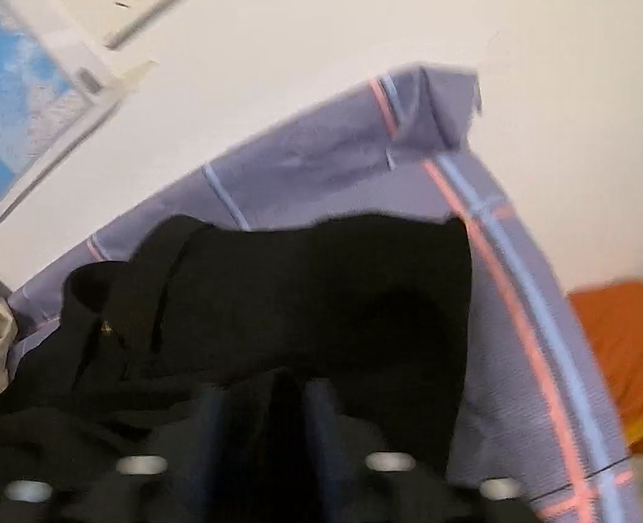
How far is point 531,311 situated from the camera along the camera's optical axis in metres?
0.17

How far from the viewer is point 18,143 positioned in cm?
27.8

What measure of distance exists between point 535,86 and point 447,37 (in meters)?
0.10

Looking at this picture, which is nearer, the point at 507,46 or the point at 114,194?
the point at 507,46

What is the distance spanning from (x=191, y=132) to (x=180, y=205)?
7.1 centimetres

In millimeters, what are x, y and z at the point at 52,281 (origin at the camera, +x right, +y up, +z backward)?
(-330, -18, -390)

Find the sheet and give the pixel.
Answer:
(494, 343)

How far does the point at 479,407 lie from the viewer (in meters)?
0.16

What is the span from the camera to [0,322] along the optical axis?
38.1cm

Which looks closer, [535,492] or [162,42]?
[535,492]

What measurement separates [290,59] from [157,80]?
0.356 ft

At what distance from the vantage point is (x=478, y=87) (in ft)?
0.92

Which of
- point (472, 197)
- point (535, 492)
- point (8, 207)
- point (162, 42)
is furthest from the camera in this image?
point (8, 207)

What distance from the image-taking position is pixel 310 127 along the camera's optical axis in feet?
0.98

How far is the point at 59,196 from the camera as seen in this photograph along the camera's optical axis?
0.33m

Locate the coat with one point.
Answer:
(321, 293)

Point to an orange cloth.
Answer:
(630,355)

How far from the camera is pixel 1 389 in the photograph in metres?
0.33

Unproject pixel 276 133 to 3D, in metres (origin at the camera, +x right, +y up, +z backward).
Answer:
(-0.035, 0.107, -0.305)

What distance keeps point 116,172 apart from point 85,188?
4.3 centimetres
